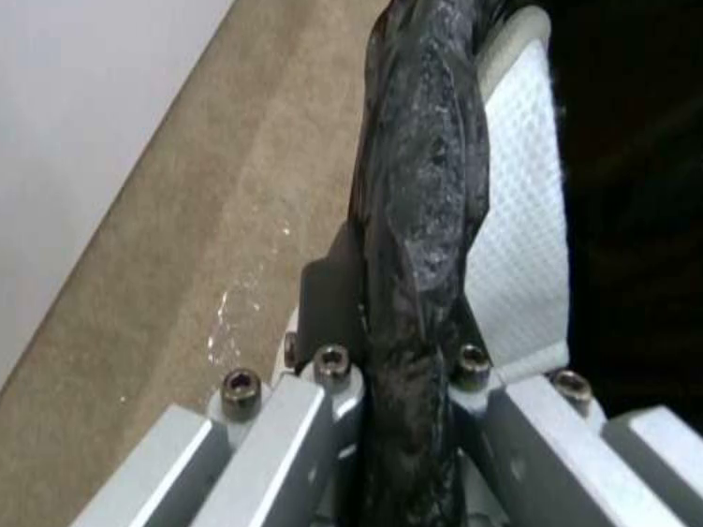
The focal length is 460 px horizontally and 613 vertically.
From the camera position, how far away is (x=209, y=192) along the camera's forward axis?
0.678 m

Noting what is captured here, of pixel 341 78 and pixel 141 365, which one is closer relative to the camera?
pixel 141 365

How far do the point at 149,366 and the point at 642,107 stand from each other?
0.537 meters

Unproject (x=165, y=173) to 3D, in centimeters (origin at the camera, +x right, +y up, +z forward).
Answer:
(-28.2, 10.2, 67.6)

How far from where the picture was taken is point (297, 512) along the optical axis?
0.255ft

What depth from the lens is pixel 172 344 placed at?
0.570m

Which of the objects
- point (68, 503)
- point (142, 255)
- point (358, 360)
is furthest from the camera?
point (142, 255)

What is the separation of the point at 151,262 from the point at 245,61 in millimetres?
353

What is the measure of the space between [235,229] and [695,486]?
24.96 inches

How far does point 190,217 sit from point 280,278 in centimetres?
14.9

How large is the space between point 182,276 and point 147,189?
4.98 inches

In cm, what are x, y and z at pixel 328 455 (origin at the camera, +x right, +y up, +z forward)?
(-0.5, -2.8, 9.1)

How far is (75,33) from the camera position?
466 millimetres

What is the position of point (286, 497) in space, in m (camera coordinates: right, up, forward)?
(-0.010, -0.028, 0.074)

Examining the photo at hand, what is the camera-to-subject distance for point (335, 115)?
80.6 cm

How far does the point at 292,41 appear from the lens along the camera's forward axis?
86.8cm

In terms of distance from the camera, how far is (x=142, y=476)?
0.073m

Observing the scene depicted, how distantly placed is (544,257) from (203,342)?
0.496 metres

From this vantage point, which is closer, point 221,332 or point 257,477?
point 257,477

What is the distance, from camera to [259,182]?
2.322 ft

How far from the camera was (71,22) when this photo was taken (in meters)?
0.458

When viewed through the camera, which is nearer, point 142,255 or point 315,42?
point 142,255

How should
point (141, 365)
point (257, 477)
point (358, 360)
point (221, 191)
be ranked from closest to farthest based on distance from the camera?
point (257, 477) → point (358, 360) → point (141, 365) → point (221, 191)
